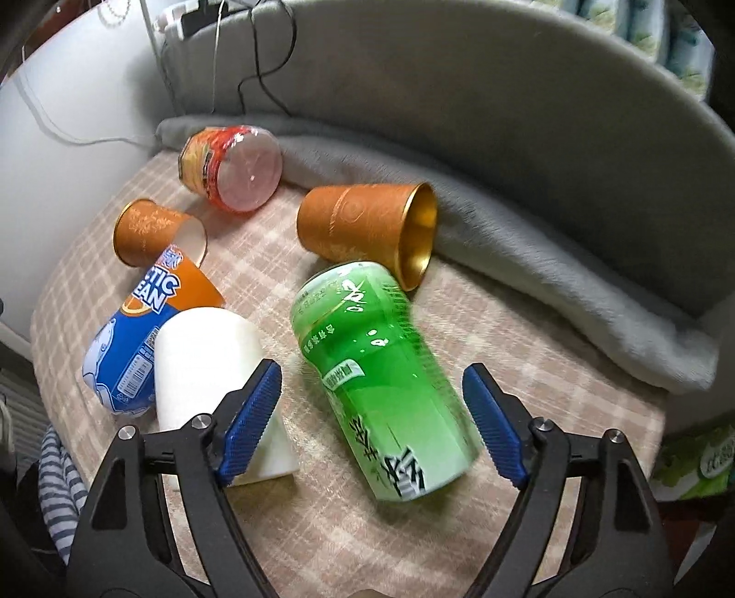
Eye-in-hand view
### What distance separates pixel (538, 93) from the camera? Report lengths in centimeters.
Its depth is about 12.1 cm.

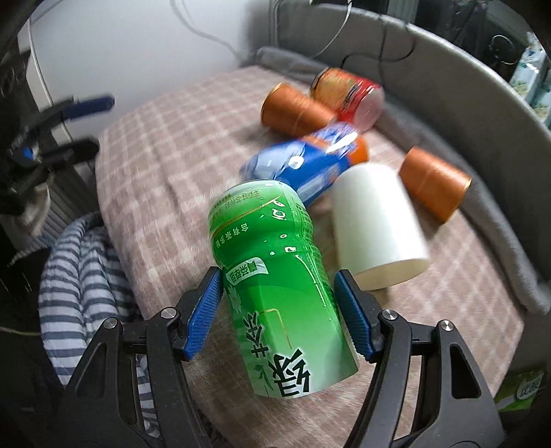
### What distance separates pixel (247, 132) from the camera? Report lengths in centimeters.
Its depth is about 28.0 cm.

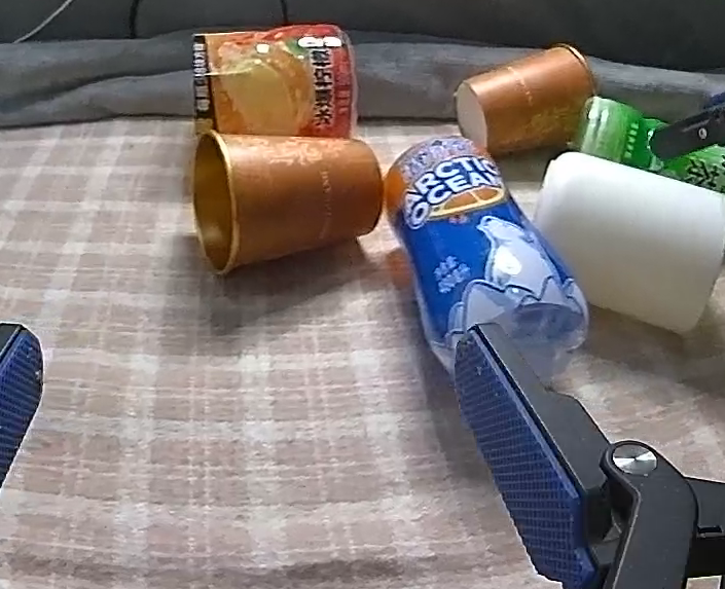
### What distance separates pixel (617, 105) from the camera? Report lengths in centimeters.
Its depth is about 34.6 cm.

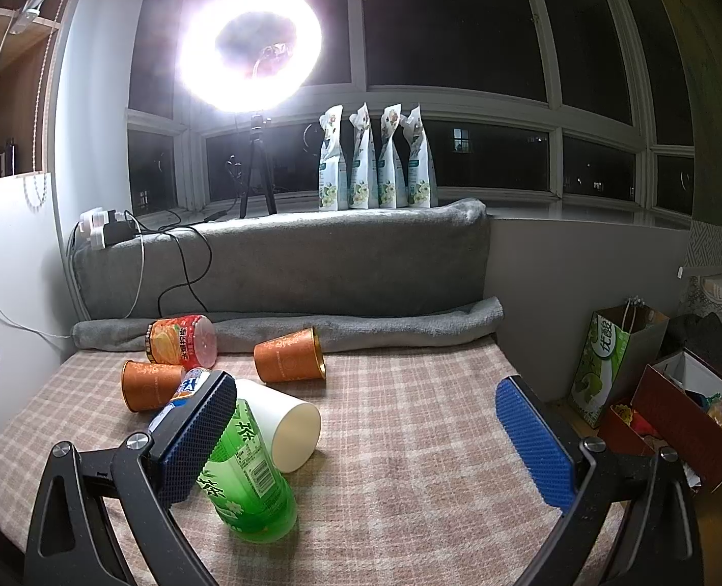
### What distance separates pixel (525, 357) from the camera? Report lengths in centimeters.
Its depth is about 55.3 cm.

